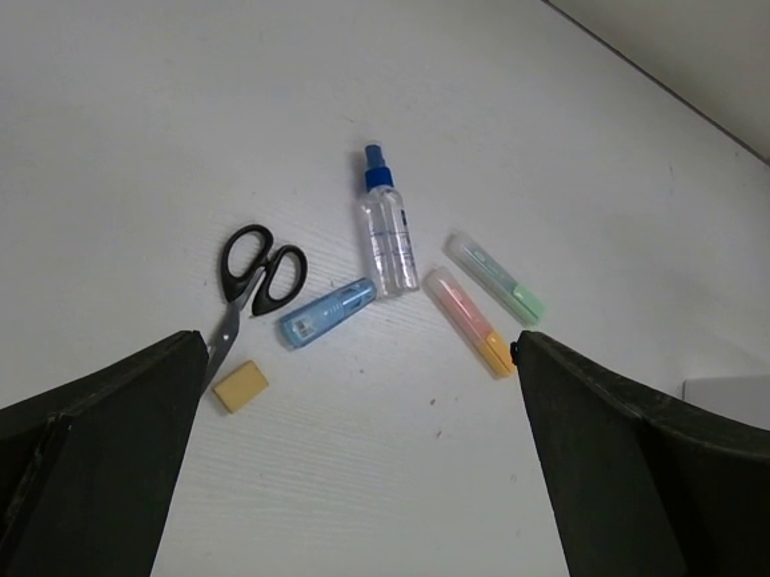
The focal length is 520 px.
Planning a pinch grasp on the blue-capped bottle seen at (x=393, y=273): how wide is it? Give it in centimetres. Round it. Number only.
4

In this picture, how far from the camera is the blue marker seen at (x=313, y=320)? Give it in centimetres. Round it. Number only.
39

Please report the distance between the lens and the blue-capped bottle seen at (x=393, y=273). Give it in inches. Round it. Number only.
17

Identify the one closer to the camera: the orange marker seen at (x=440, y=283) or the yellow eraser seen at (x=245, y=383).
yellow eraser

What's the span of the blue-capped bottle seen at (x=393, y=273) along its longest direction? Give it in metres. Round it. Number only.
0.13

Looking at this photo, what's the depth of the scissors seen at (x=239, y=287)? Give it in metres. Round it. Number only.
0.37

